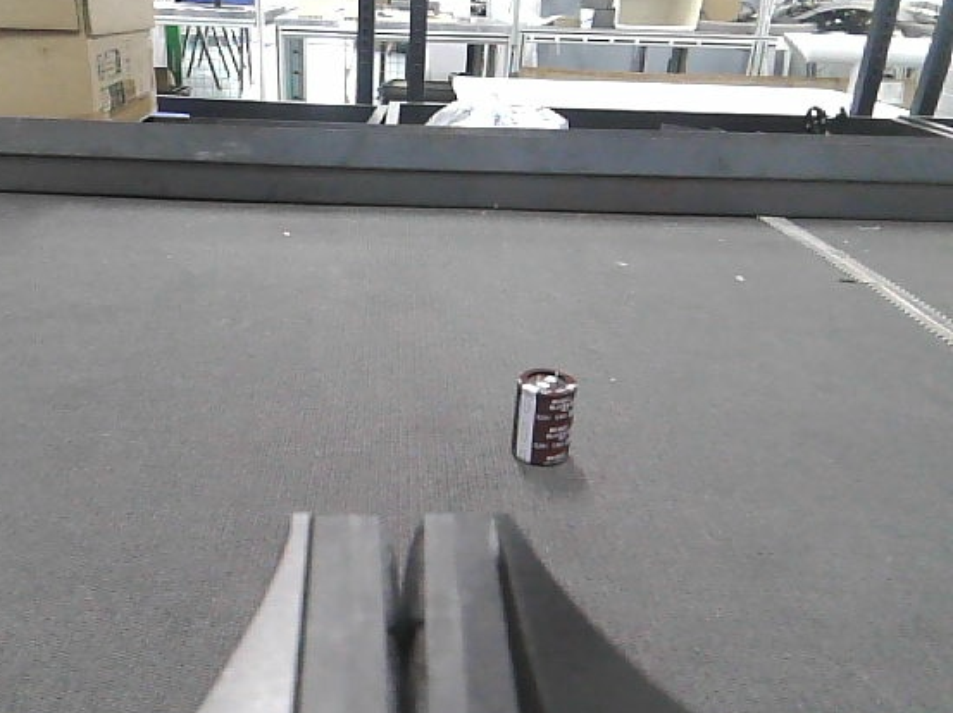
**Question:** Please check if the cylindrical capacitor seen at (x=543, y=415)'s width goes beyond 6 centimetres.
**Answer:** No

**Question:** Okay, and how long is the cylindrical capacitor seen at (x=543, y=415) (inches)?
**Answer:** around 2.0 inches

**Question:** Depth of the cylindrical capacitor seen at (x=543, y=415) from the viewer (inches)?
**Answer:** About 16.8 inches from the camera.

